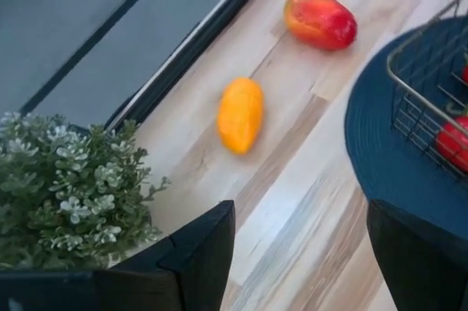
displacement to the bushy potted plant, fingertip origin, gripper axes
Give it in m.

0.175m left, 0.065m down and 0.102m forward

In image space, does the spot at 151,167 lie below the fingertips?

no

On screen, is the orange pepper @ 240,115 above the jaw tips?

yes

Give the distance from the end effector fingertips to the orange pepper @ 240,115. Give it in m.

around 0.279m

